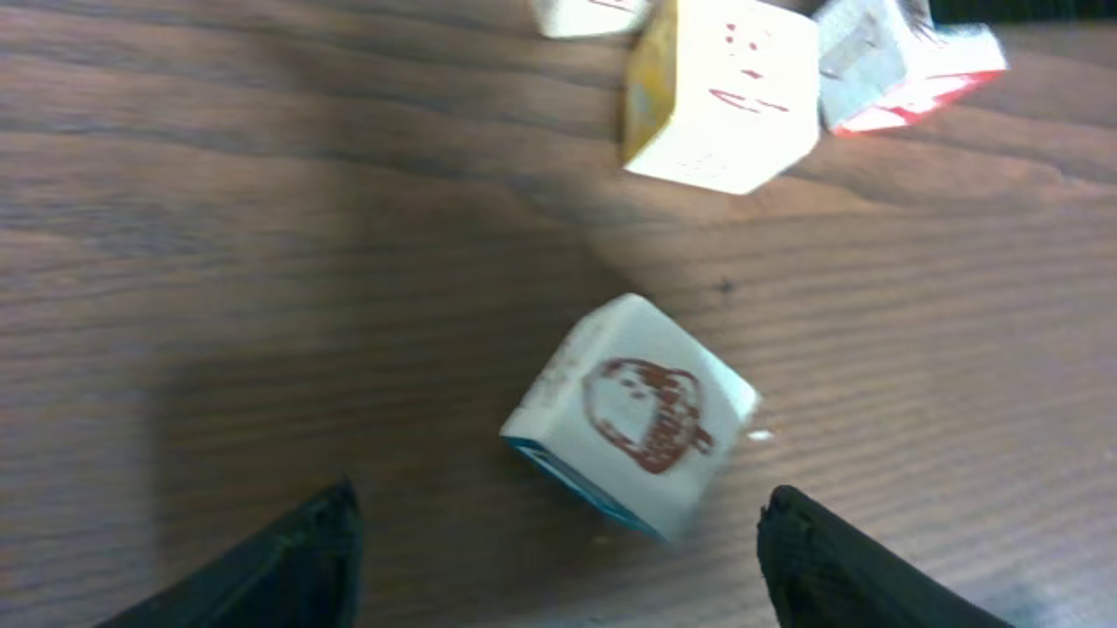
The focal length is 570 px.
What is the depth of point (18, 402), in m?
0.095
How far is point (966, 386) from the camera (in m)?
0.155
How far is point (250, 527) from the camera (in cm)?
10.1
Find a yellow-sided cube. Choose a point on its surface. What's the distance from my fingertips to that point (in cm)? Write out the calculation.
Where the fingertips would meet: at (557, 515), depth: about 9.5 cm
Yellow-sided cube: at (723, 63), depth: about 11.4 cm
Ahead = object depth - fingertip depth = 11.4 - 9.5 = 1.9 cm
Right of the fingertips: about 3.3 cm
Down from the fingertips: about -8.5 cm
Straight-line distance = sqrt(ahead^2 + right^2 + down^2) = sqrt(1.9^2 + 3.3^2 + (-8.5)^2) = 9.3 cm
